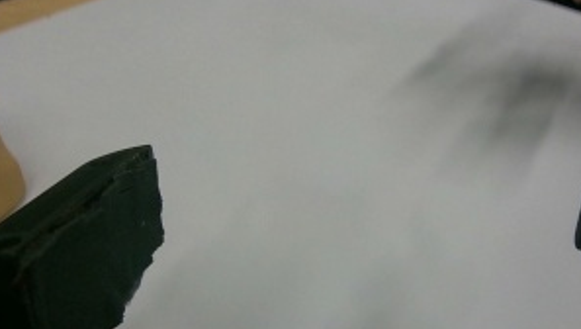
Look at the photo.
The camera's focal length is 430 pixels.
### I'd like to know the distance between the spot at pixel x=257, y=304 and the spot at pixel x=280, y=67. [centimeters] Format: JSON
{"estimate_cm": 21.0}

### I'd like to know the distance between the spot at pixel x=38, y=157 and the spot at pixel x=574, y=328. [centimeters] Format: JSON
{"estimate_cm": 32.1}

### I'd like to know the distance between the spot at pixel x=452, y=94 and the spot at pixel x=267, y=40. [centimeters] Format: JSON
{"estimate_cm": 17.4}

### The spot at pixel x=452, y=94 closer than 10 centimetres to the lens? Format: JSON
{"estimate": false}

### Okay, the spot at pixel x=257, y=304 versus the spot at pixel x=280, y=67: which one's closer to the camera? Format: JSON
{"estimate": "spot at pixel x=257, y=304"}

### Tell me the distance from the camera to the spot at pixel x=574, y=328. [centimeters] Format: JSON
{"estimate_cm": 20.6}

